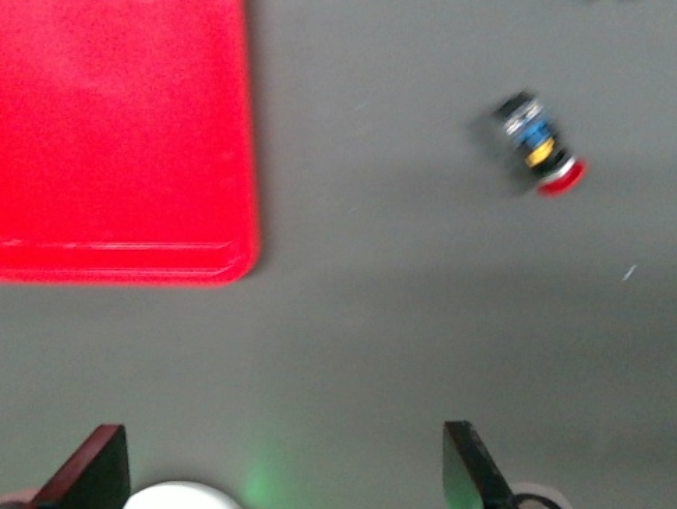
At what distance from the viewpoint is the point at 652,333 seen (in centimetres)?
50.4

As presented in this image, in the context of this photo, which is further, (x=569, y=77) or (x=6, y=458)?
(x=6, y=458)

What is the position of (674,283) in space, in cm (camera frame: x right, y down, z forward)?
(29.7, 2.6, 48.3)

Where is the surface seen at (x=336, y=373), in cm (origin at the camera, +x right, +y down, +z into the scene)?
(-0.2, 11.6, 53.0)

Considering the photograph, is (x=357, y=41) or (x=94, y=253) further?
(x=94, y=253)

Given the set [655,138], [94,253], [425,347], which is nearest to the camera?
[655,138]

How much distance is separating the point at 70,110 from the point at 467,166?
12.88 inches

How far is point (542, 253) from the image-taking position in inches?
18.66

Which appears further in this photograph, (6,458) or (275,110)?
(6,458)

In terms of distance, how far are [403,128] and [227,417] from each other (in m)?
0.339

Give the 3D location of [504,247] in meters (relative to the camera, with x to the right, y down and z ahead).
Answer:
(0.144, -0.006, 0.472)

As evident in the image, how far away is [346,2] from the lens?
0.397 metres

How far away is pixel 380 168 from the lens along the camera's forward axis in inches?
17.59

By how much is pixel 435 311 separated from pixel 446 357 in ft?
0.170

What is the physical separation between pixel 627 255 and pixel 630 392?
0.488 feet

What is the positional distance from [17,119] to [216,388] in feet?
0.997

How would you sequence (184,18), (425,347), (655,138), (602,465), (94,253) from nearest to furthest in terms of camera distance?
(184,18) < (655,138) < (94,253) < (425,347) < (602,465)

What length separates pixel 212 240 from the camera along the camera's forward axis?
473 mm

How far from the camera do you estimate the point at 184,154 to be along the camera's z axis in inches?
17.45

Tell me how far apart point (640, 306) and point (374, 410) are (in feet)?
0.875

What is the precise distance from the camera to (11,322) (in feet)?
1.692

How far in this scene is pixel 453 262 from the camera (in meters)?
0.480

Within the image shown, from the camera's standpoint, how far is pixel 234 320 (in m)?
0.508
